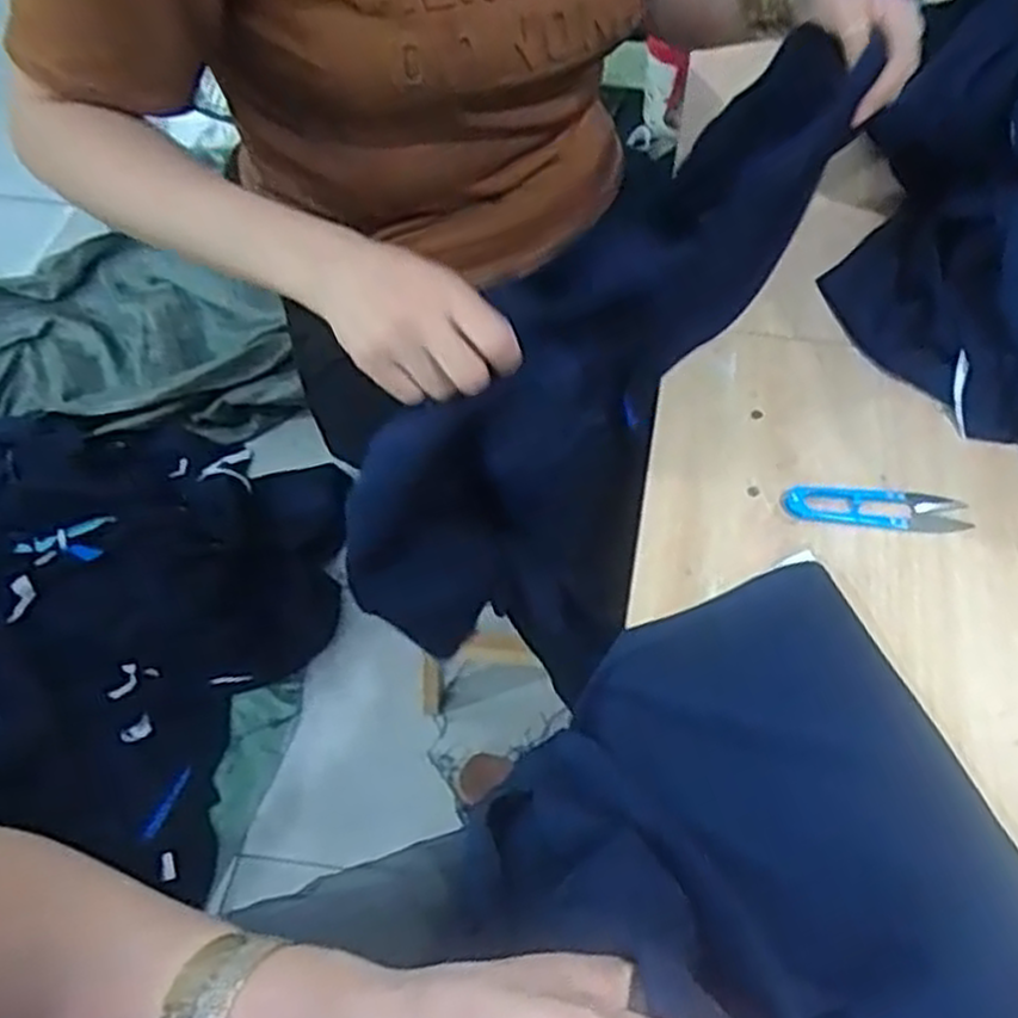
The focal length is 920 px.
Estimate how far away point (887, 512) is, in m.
0.606
